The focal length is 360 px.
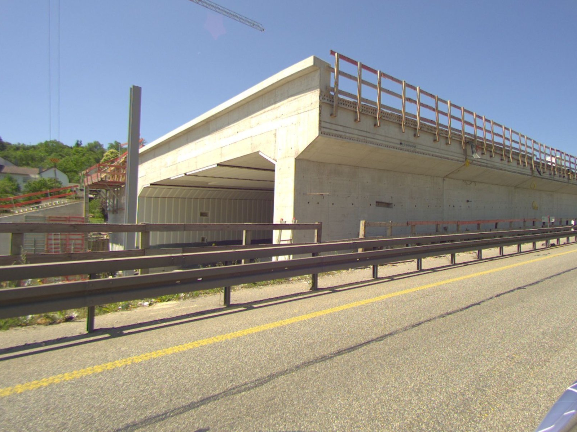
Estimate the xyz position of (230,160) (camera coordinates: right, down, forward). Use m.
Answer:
(-2.52, -2.33, 15.60)

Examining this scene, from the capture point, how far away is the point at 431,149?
50.7 ft

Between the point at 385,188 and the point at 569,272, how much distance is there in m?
7.25

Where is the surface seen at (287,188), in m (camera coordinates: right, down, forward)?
(-0.03, -0.92, 12.26)

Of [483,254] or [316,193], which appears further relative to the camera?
[483,254]

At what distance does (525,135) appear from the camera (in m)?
22.8

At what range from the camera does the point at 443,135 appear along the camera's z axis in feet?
53.2

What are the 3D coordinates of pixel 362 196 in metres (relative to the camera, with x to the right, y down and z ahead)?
(2.96, -0.74, 14.27)

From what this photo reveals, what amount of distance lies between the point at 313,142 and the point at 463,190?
12206mm

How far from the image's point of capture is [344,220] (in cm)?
1354

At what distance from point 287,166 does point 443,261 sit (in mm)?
5838

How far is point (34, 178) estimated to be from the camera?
242ft

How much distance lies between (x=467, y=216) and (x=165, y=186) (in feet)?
62.3

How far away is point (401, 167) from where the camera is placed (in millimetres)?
15533

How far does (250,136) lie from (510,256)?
10571 mm

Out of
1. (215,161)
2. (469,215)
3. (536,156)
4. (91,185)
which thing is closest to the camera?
(215,161)

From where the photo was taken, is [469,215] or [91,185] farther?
[91,185]

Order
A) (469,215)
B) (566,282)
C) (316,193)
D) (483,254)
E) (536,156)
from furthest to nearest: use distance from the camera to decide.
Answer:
(536,156) > (469,215) > (483,254) > (316,193) > (566,282)

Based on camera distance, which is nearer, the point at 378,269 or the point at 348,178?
the point at 378,269

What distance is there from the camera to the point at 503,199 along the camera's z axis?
23.5 metres

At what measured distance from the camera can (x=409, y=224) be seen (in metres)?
13.6

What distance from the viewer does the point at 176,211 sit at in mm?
26729

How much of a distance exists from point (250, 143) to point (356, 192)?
4586mm
